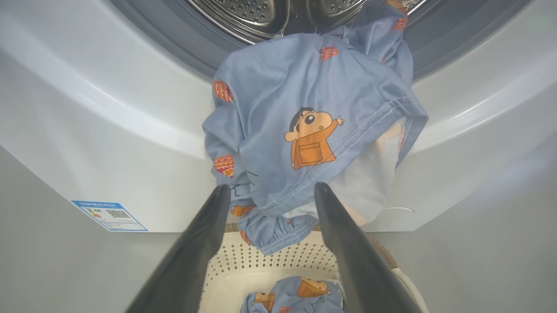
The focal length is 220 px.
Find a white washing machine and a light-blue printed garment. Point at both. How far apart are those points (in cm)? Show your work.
White washing machine: pixel (109, 63), depth ~ 17.0 cm
Light-blue printed garment: pixel (314, 96), depth ~ 16.9 cm
Difference in the image plane ~ 16.8 cm
Depth difference = 17.0 - 16.9 = 0.1 cm
Total distance = sqrt(difference in the image plane**2 + depth difference**2) = sqrt(16.8**2 + 0.1**2) = 16.8 cm
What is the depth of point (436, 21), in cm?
18.3
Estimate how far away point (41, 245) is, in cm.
36.4
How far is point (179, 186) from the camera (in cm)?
27.0
